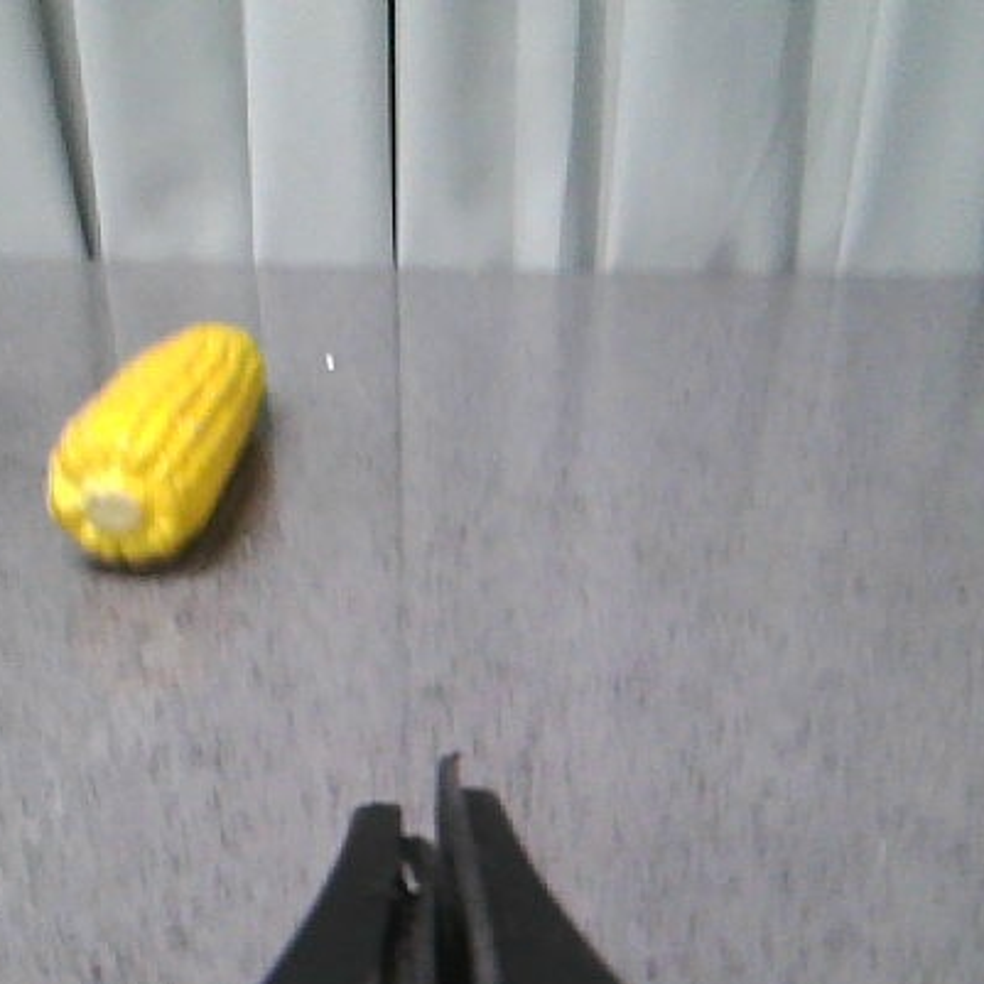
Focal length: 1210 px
Question: Is the yellow corn seen at (146, 460) sitting left or right of the fingertips?
Answer: left

